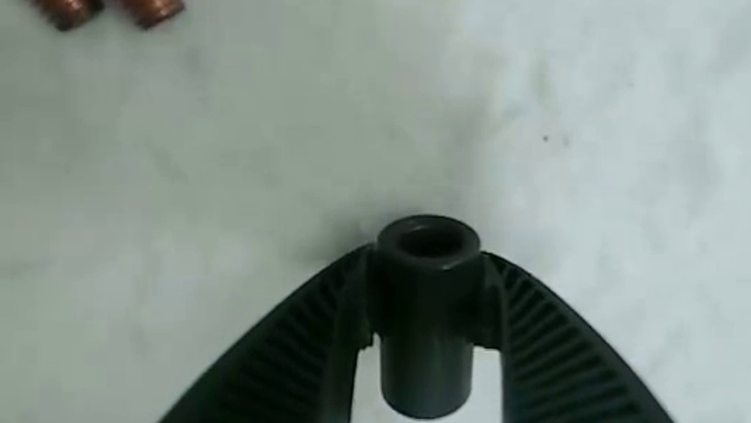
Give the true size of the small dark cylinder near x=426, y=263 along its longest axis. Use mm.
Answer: 41 mm
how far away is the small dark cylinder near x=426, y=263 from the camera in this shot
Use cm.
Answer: 11.5 cm
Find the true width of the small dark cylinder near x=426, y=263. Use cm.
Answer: 1.8 cm
